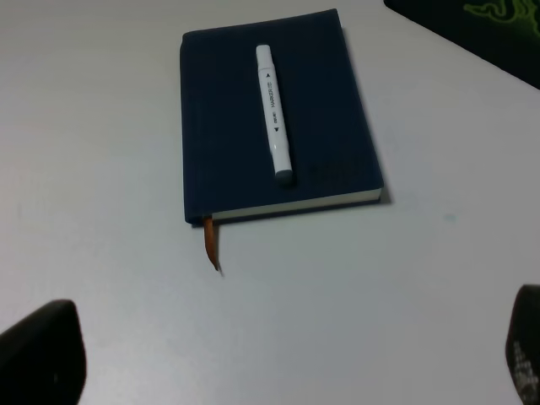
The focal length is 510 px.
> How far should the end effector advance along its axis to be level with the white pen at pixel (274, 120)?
Approximately 0.309 m
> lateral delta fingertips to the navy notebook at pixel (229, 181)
Left 0.037 m
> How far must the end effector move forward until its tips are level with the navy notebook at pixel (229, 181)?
Approximately 0.277 m
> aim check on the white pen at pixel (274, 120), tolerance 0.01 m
No
